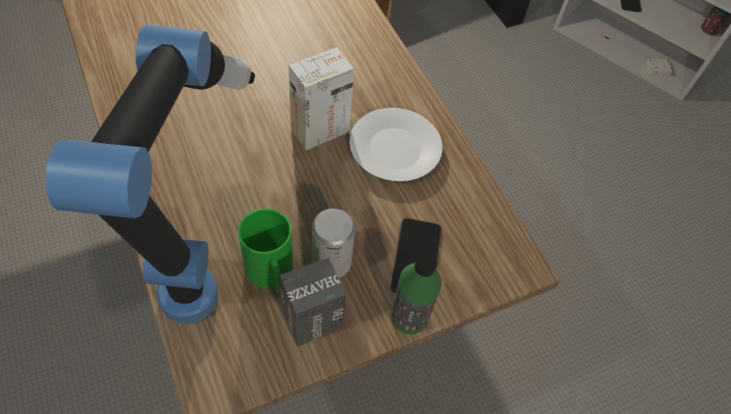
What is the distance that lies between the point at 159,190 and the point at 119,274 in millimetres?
870

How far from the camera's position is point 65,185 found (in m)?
0.596

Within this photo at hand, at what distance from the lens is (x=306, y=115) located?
1.133 meters

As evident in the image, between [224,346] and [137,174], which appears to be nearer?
[137,174]

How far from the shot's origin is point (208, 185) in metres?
1.157

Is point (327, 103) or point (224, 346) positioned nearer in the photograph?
point (224, 346)

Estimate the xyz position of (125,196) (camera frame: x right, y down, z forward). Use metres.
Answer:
(-0.223, -0.010, 0.598)

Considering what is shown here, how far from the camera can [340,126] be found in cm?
121.7

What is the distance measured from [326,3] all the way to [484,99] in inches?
42.83

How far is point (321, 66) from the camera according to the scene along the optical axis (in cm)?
110.2

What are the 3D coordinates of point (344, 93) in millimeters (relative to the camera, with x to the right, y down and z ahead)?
(-38, -201, 1145)

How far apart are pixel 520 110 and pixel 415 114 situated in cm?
122.4

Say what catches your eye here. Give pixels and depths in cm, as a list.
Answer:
- can (334, 239): 97.4 cm
- mug (265, 238): 107.5 cm
- box (312, 301): 91.2 cm

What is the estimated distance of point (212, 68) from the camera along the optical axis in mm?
896

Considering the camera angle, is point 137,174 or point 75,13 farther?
point 75,13

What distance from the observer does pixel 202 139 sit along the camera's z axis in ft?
3.980

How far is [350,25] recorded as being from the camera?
4.637 feet

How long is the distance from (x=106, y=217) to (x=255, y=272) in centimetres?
38.0
